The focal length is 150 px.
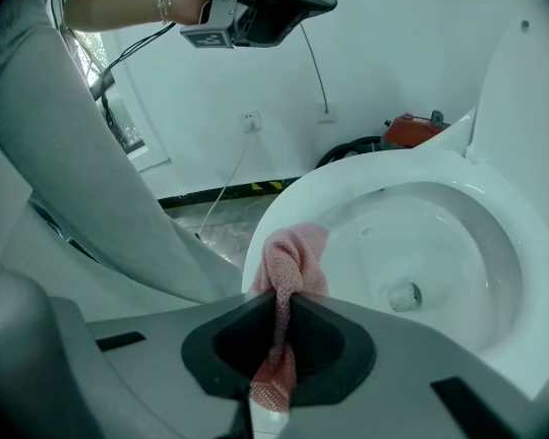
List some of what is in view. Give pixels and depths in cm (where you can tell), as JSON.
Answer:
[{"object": "red vacuum cleaner", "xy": [414, 127], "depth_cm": 33.1}, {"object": "open bowl", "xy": [433, 249]}, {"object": "toilet seat", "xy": [363, 175], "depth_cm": 19.0}, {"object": "pink cloth", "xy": [288, 260], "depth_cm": 10.4}]

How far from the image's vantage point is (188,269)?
0.302 meters

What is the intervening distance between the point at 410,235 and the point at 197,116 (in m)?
0.914

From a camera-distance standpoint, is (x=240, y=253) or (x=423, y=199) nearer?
(x=423, y=199)

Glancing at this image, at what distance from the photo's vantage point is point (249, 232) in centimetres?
76.1

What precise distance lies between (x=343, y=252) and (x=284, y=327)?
7.61 inches

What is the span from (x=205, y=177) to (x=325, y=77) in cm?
80.2

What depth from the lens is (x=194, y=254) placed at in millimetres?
342

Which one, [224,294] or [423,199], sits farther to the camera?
[224,294]

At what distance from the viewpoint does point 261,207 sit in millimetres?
853

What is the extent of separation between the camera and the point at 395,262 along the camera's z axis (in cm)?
25.5

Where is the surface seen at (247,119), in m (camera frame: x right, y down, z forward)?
(-0.128, -0.459, 0.626)

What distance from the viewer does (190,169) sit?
2.701 ft

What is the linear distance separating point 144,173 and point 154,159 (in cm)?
17.3

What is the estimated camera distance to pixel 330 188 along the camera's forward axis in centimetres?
18.4

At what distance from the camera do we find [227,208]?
90.2cm

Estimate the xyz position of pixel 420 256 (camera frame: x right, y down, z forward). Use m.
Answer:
(0.302, 0.080, 0.240)

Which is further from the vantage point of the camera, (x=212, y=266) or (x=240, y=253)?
(x=240, y=253)
